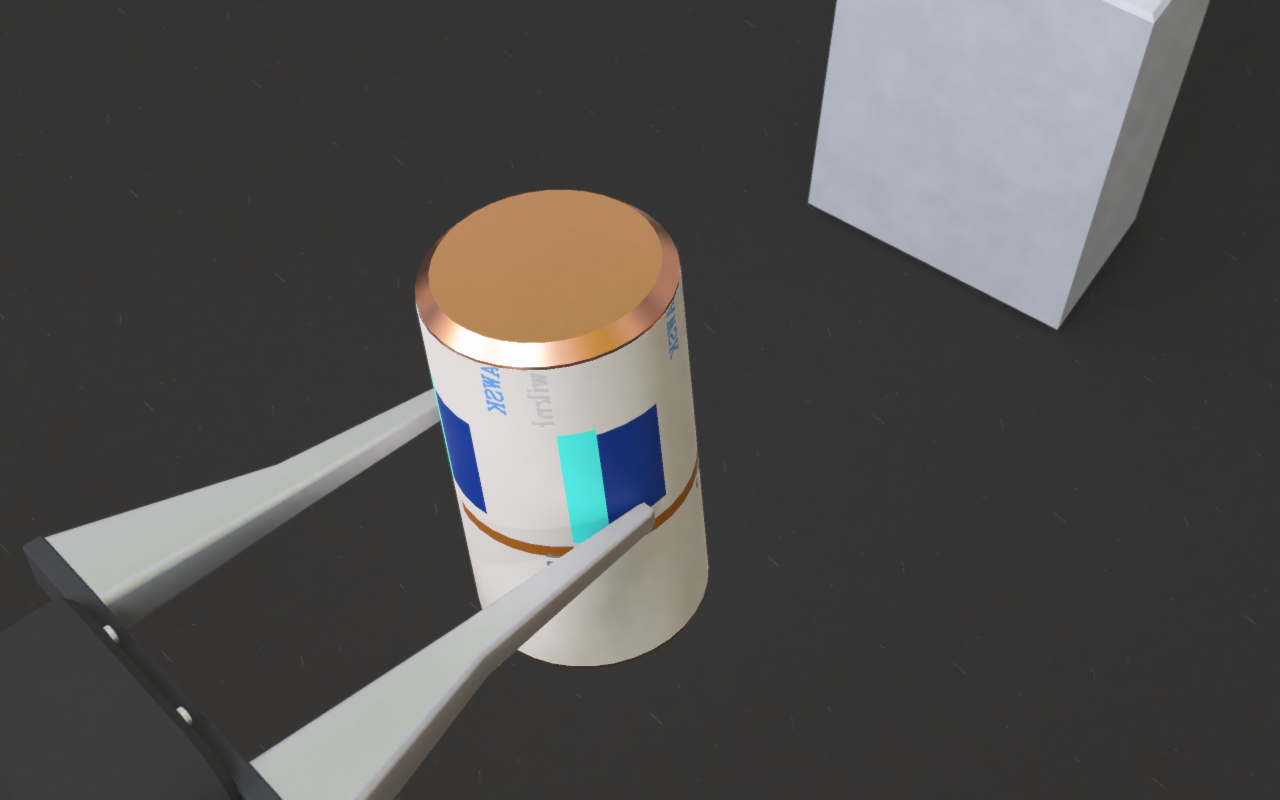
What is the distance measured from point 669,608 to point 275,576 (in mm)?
997

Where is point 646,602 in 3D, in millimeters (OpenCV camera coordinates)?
(2, 54, 549)

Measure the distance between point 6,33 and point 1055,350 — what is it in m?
0.967

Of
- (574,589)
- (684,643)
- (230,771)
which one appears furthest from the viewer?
(684,643)

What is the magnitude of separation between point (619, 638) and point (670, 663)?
0.933 m

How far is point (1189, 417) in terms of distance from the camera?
1.621 meters

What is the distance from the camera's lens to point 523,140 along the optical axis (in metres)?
1.775

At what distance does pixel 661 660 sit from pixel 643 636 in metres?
0.931

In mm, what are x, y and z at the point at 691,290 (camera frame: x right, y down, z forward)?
(42, -90, 1682)

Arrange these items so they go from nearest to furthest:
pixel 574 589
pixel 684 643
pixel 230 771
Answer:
1. pixel 230 771
2. pixel 574 589
3. pixel 684 643

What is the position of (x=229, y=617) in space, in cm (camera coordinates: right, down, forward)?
(-29.9, 15.9, 149.0)

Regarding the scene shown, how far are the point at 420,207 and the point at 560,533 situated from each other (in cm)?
123.1

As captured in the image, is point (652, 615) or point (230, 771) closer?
point (230, 771)

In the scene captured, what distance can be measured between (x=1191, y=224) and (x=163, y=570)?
1372 millimetres

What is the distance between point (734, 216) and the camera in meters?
1.731

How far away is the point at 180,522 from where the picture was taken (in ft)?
1.727

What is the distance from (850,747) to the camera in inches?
56.82

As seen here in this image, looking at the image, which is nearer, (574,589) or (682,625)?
(574,589)

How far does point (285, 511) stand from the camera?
1.756 ft

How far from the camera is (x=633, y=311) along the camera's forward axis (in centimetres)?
48.8

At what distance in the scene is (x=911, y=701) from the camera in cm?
146.6

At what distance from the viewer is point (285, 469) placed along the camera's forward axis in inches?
21.23

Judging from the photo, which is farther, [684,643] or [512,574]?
[684,643]
